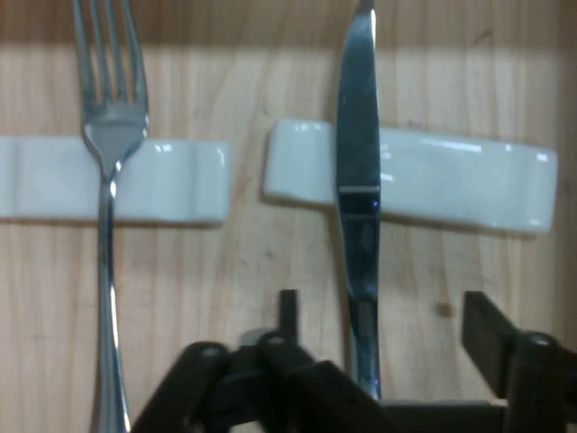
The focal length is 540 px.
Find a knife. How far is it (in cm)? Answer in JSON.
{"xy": [358, 171], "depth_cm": 22.3}
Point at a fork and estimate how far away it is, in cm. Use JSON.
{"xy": [109, 135], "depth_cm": 23.1}
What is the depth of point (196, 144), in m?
0.231
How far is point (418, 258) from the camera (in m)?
0.230
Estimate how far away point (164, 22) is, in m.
0.239
